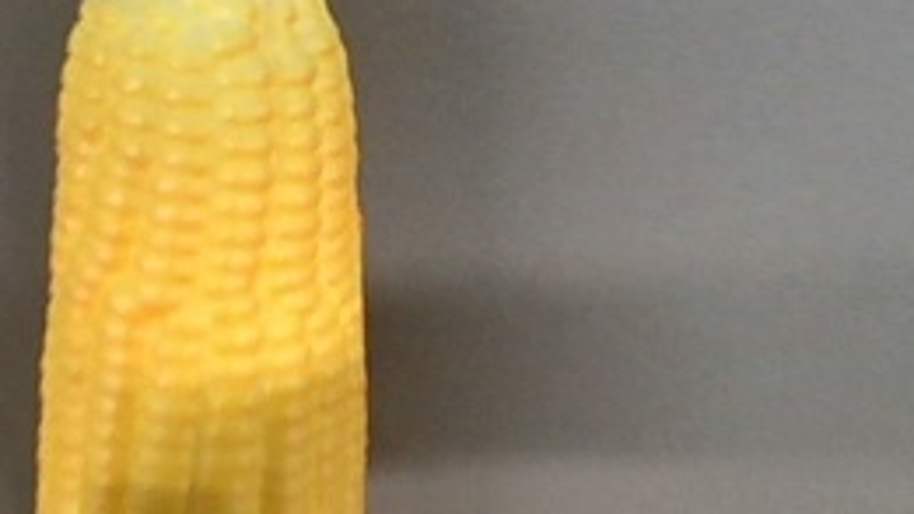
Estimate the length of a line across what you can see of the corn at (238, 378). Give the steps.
Physical span ~ 4.4 cm
Opposite edges: (45, 373), (363, 382)
Span in pixels = sqrt((363 - 45)**2 + (382 - 373)**2) = 318 px
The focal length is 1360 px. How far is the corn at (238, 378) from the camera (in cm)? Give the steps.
Distance = focal length * physical span / span in pixels = 1360 * 4.4 / 318 = 18.8 cm
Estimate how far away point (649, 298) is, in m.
0.210
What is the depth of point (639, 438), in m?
0.219
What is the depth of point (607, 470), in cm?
22.2
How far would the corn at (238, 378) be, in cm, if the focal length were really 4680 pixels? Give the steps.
Distance = focal length * physical span / span in pixels = 4680 * 4.4 / 318 = 64.8 cm
